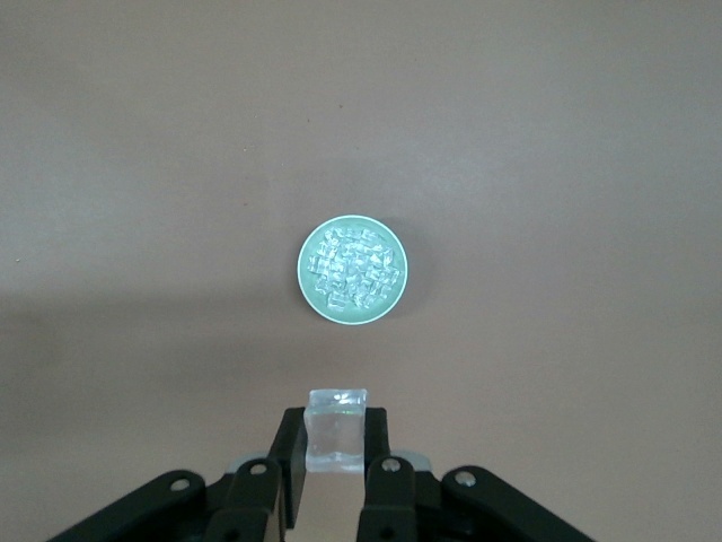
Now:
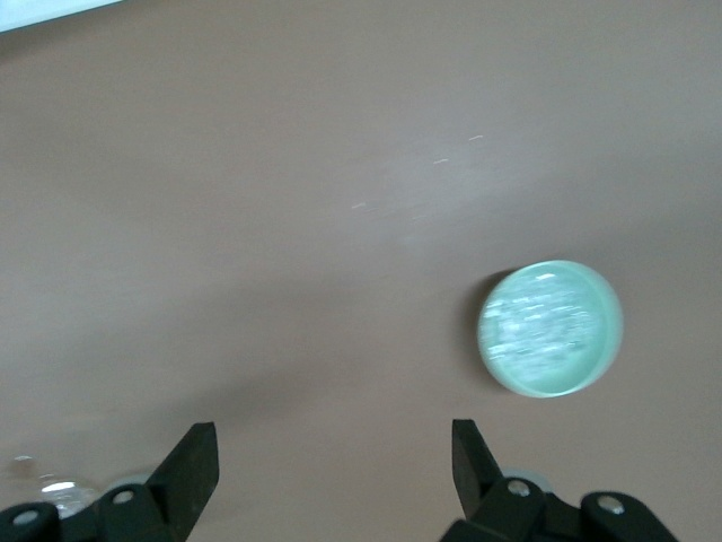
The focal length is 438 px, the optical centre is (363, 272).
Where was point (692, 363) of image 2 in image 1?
[482, 332]
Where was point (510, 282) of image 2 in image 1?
[334, 227]
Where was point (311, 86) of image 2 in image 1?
[213, 36]
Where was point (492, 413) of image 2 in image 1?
[308, 333]
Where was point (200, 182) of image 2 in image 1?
[112, 95]
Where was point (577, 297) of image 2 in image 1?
[386, 252]
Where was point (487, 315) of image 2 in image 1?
[309, 249]
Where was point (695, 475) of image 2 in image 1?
[465, 424]
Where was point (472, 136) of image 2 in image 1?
[335, 104]
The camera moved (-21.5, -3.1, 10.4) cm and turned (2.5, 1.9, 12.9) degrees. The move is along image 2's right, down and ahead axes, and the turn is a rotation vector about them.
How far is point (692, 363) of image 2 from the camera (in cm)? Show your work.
Same point in image 1: (482, 332)
Lens distortion: small
Corrected for the turn = (482, 332) rotated by (-2.5, -1.9, -12.9) degrees = (480, 324)
Parallax in x = 480 - 692 = -212 px
Pixels from centre = 480 - 363 = 117 px
Depth = (focal length × move right - pixels from centre × move ahead) / parallax = (438 × (-21.5) - 117 × 10.4) / (-212) = (-9417 - 1216.8) / (-212) = -10633.8 / (-212) = 50.2 cm
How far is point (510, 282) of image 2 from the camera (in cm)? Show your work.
Same point in image 1: (334, 227)
Lens distortion: small
Corrected for the turn = (334, 227) rotated by (-2.5, -1.9, -12.9) degrees = (312, 255)
Parallax in x = 312 - 510 = -198 px
Pixels from centre = 312 - 363 = -51 px
Depth = (focal length × move right - pixels from centre × move ahead) / parallax = (438 × (-21.5) - (-51) × 10.4) / (-198) = (-9417 - (-530.4)) / (-198) = -8886.6 / (-198) = 44.9 cm
